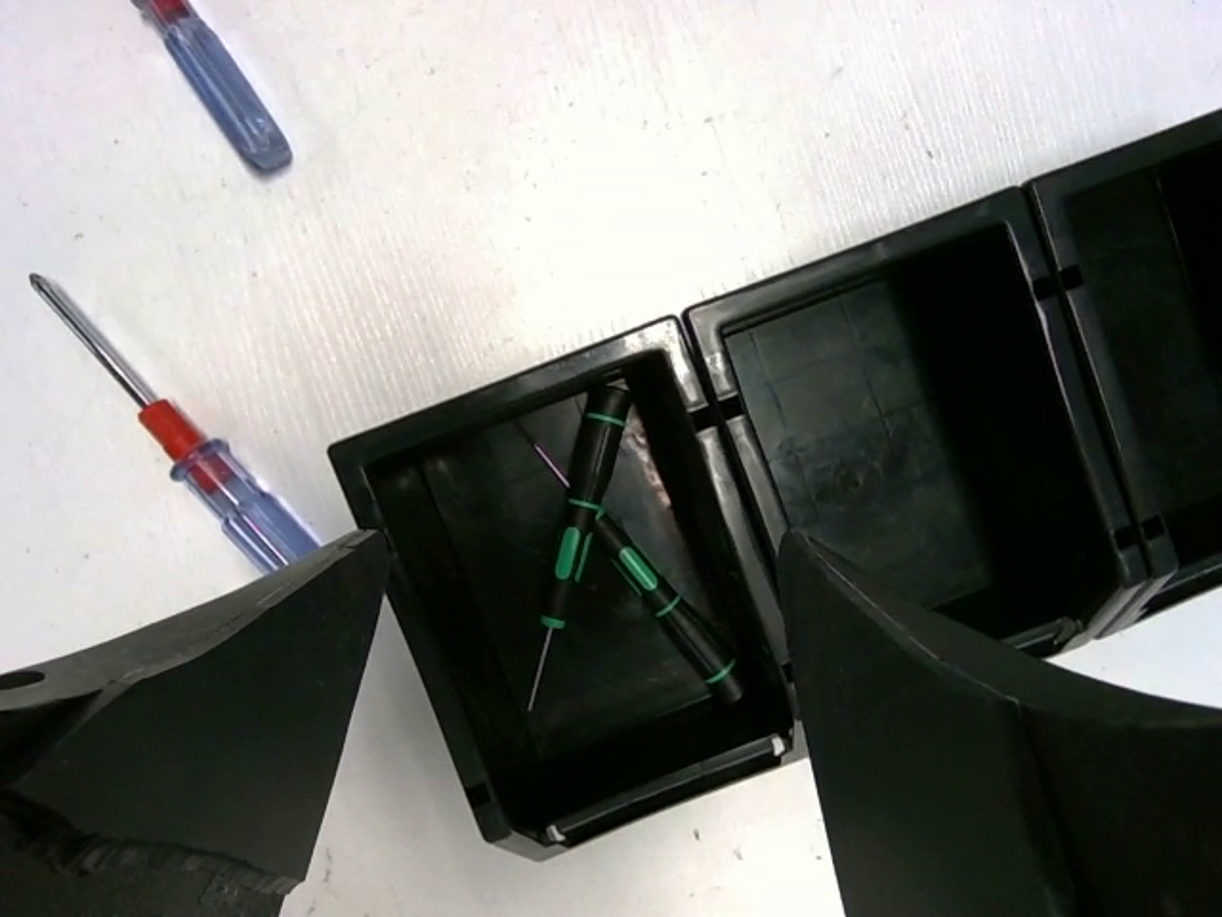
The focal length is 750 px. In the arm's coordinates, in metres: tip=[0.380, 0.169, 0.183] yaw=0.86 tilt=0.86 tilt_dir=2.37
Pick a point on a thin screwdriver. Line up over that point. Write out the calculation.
Thin screwdriver: at (256, 524)
Going straight down, the gripper lands at: (570, 501)
Offset right in the picture ≈ -0.126 m
Offset up in the picture ≈ -0.010 m
Picture right, in the arm's axes = (cos(yaw), sin(yaw)) = (cos(0.86), sin(0.86)) = (0.652, 0.758)
Picture up, in the arm's axes = (-sin(yaw), cos(yaw)) = (-0.758, 0.652)
Move = offset right · picture right + offset up · picture up = -0.126 · (0.652, 0.758) + (-0.010) · (-0.758, 0.652) = (-0.075, -0.102) m
Target = tip + move = (0.380, 0.169) + (-0.075, -0.102) = (0.305, 0.067) m
Distance to move = √((-0.075)² + (-0.102)²) = 0.127 m
Lined up to begin with (within 0.02 m)? 0.127 ≥ 0.02, so no
